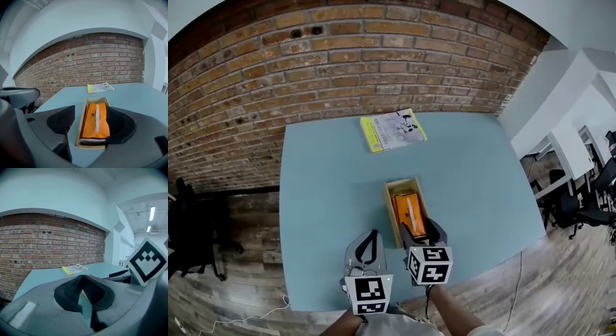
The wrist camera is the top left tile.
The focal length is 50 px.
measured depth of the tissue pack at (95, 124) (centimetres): 12.2
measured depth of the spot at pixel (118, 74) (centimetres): 54.3
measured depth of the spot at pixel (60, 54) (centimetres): 61.7
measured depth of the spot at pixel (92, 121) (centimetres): 13.6
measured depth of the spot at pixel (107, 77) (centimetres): 59.0
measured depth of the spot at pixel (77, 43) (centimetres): 52.5
